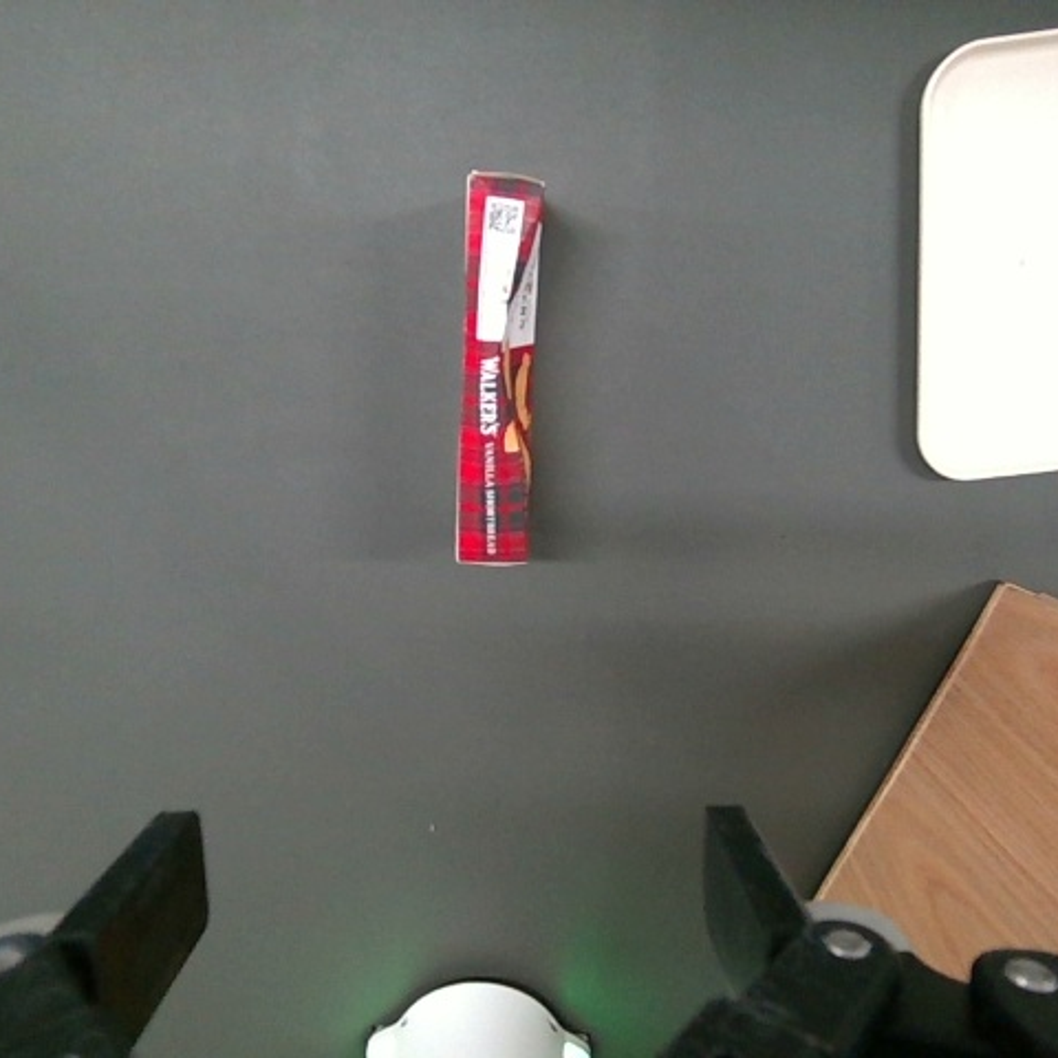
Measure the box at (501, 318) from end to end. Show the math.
Actual span ~ 21.6 cm
Edges: (493, 564), (506, 174)
Span in the image = sqrt((506 - 493)**2 + (564 - 174)**2) = 390 px
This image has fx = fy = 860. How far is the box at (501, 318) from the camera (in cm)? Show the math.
Distance = focal length * actual span / span in the image = 860 * 21.6 / 390 = 47.6 cm
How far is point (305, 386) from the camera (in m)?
0.571
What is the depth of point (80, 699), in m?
0.638
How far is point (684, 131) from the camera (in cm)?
52.4
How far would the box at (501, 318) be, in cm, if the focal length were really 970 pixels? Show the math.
Distance = focal length * actual span / span in the image = 970 * 21.6 / 390 = 53.7 cm
